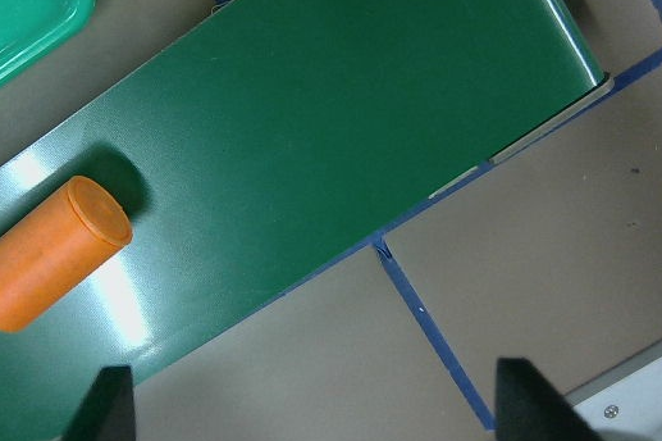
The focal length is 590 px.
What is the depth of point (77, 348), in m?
0.348
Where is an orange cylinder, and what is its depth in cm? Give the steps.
Location: (77, 227)
Endpoints: (18, 223), (71, 288)
Apparent span = sqrt((71 - 18)^2 + (288 - 223)^2) = 84 px
True span: about 4.5 cm
Depth = focal length * true span / apparent span = 590 * 4.5 / 84 = 31.6 cm
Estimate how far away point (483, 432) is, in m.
0.444
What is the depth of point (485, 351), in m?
0.430
